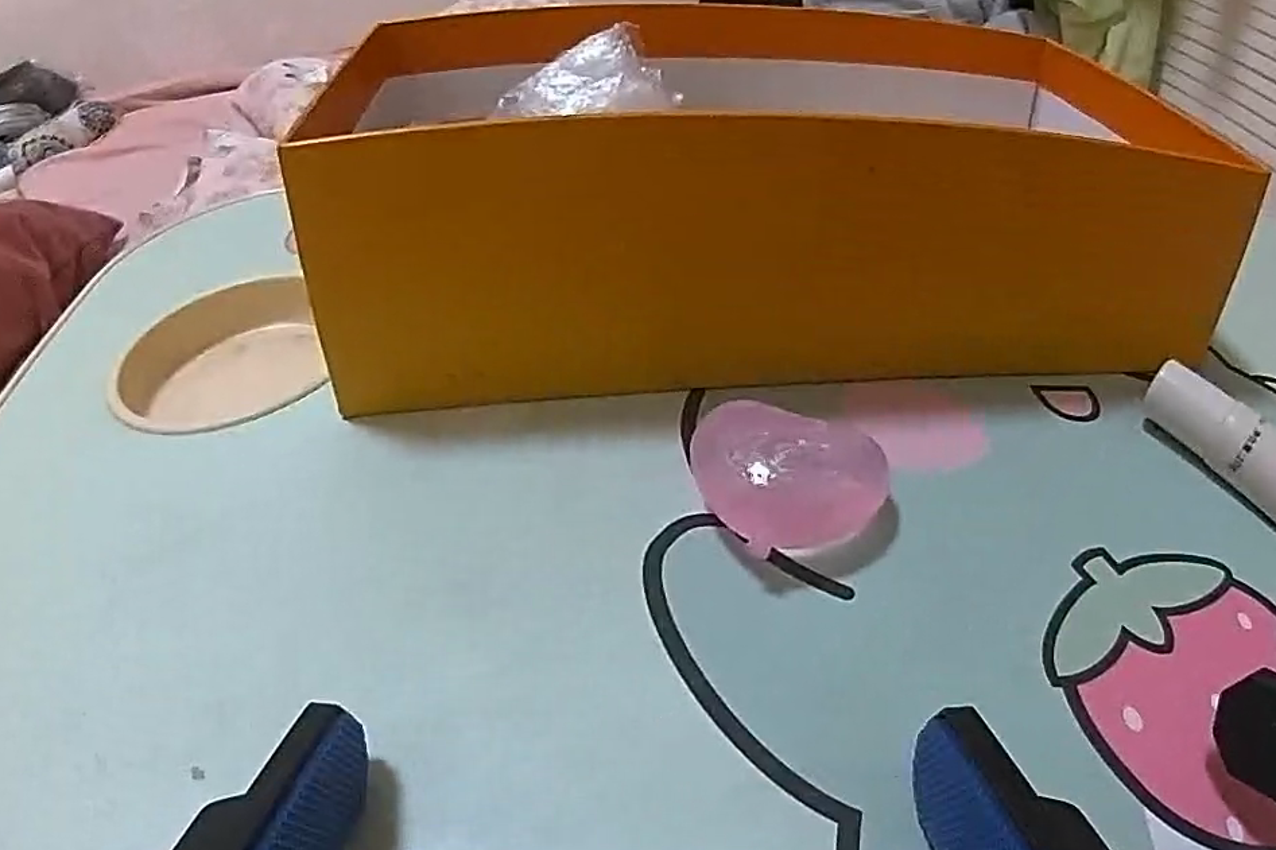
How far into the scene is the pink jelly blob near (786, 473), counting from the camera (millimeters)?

151 millimeters, roughly.

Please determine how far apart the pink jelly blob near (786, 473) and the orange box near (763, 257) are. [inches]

Around 2.0 inches, point to point.

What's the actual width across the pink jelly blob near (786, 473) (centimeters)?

3.8 centimeters

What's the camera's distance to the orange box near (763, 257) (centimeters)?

It's roughly 16.9 centimeters from the lens.

